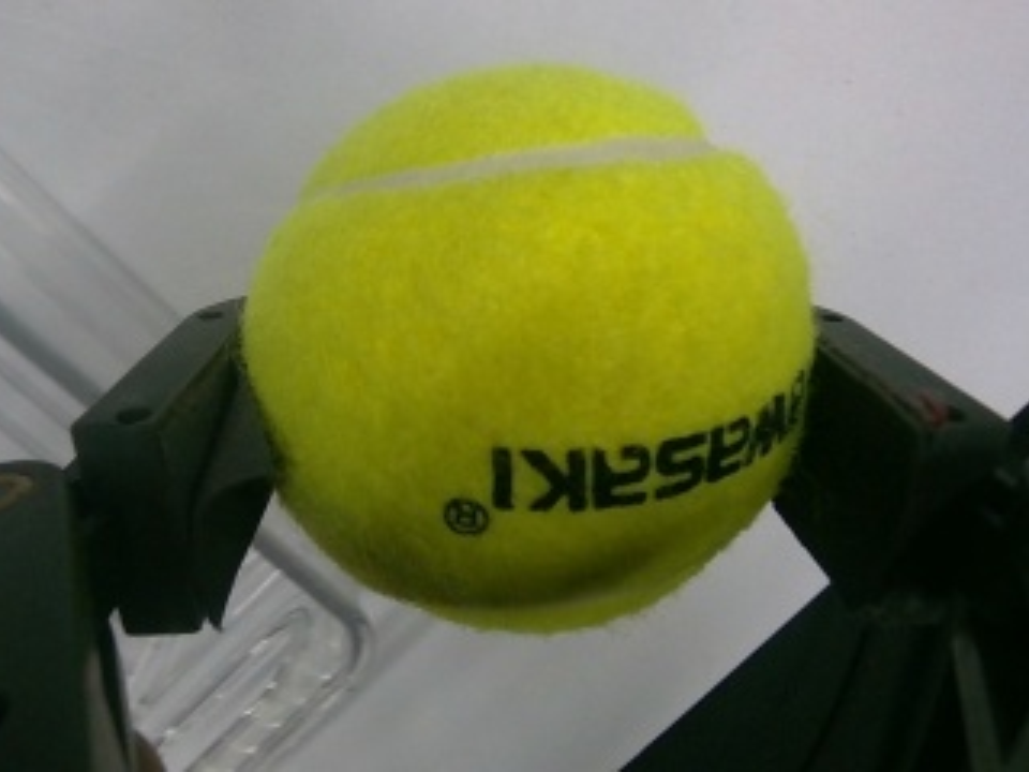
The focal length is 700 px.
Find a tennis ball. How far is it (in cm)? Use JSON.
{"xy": [525, 326], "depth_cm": 5.4}
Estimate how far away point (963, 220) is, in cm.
20.1
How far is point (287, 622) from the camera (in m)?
0.188
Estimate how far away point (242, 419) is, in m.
0.079
